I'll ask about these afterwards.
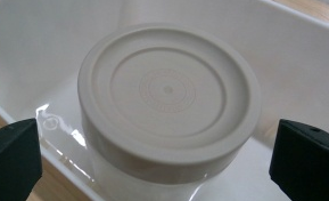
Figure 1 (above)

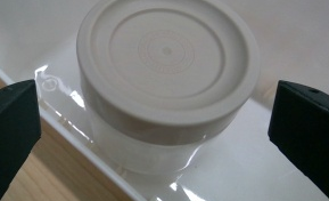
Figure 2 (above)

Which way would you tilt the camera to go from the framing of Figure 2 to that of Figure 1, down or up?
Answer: up
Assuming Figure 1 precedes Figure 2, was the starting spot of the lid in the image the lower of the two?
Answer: yes
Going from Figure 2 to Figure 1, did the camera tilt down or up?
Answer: up
